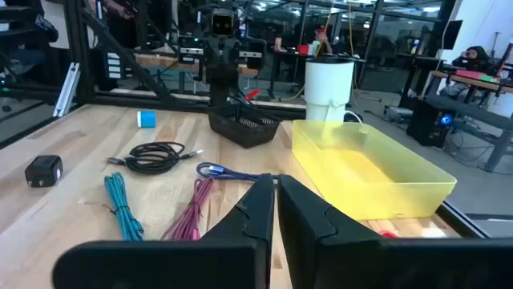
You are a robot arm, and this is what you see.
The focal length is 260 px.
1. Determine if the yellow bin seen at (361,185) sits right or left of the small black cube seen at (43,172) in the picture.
Right
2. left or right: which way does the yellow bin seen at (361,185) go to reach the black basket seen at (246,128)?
Left
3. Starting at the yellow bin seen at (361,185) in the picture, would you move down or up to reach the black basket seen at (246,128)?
Up
